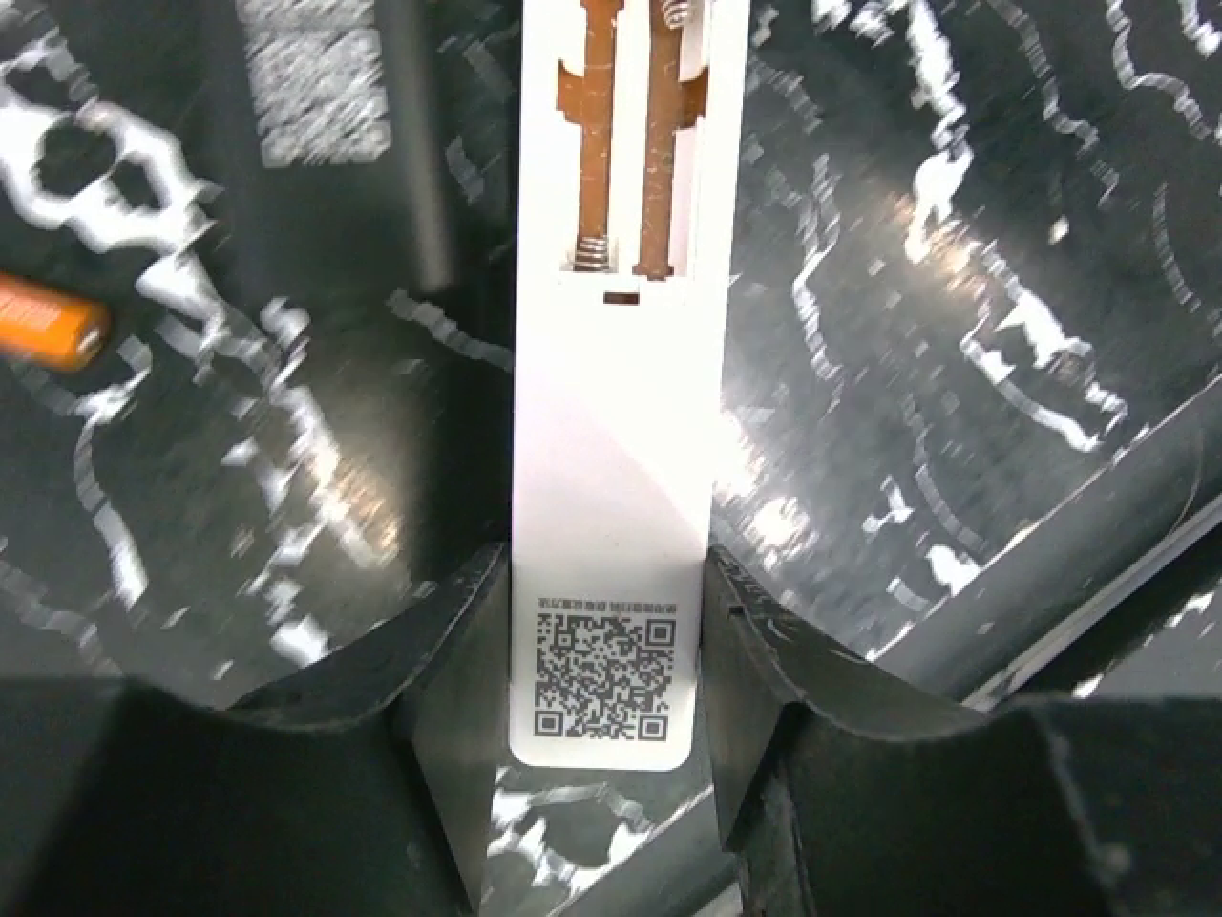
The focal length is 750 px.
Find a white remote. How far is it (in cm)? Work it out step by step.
Location: (611, 383)
Edges: (513, 380), (718, 386)
Apparent size = sqrt((718 - 513)^2 + (386 - 380)^2) = 205 px
Real size ≈ 3.4 cm
Distance = focal length * real size / apparent size = 750 * 3.4 / 205 = 12.4 cm
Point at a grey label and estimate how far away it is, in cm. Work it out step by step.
Location: (325, 96)
Edges: (250, 87), (383, 73)
Apparent size = sqrt((383 - 250)^2 + (87 - 73)^2) = 134 px
Real size ≈ 2.1 cm
Distance = focal length * real size / apparent size = 750 * 2.1 / 134 = 11.8 cm
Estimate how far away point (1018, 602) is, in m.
0.19
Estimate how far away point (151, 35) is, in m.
0.13
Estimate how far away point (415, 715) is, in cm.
6.8
